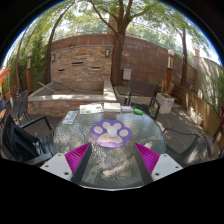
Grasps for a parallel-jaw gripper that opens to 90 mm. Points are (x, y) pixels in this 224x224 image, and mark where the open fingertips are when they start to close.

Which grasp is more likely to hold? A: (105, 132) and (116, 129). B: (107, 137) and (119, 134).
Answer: A

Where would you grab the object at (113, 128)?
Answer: [[105, 133], [117, 131]]

